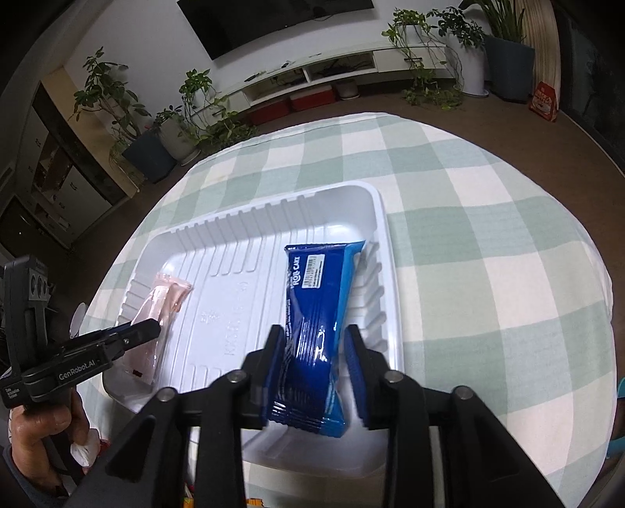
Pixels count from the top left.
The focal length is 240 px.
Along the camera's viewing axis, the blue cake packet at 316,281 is 13.7 centimetres out.
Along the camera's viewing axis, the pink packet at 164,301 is 19.9 centimetres out.
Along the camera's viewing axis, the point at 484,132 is 89.0 centimetres out.
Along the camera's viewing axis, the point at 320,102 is 152.0 centimetres out.
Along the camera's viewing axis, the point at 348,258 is 14.1 centimetres out.
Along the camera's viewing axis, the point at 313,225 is 20.3 centimetres out.
